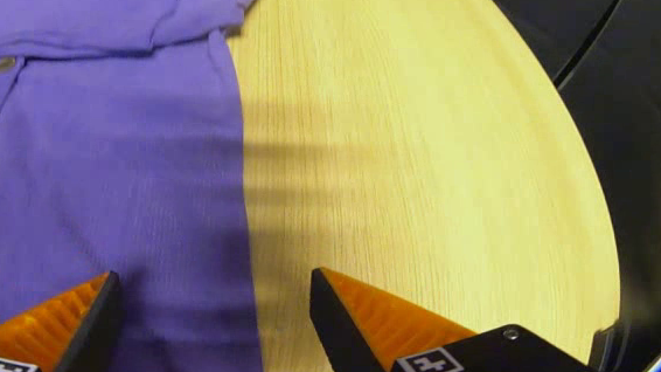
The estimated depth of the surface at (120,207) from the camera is 21cm.
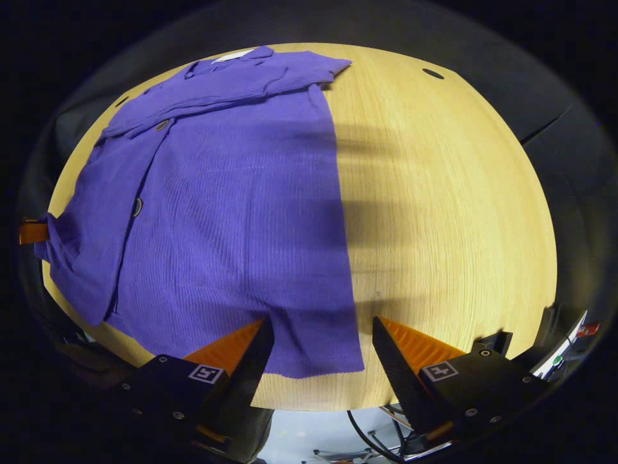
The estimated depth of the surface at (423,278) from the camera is 15cm.
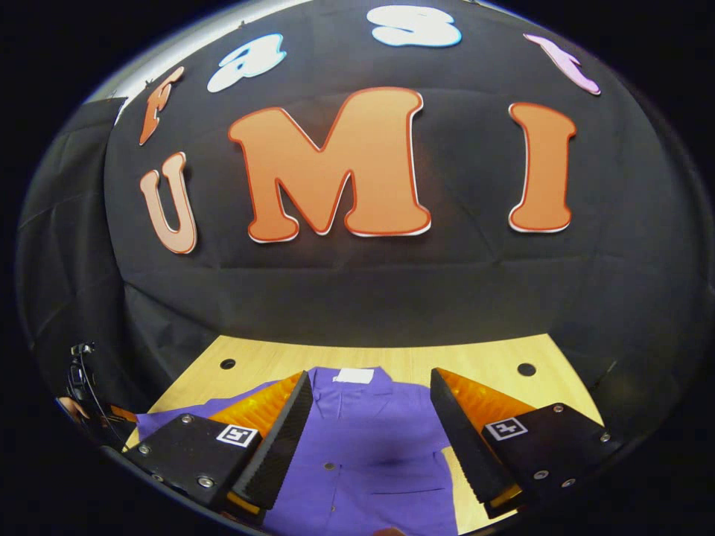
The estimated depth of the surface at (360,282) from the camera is 53cm.
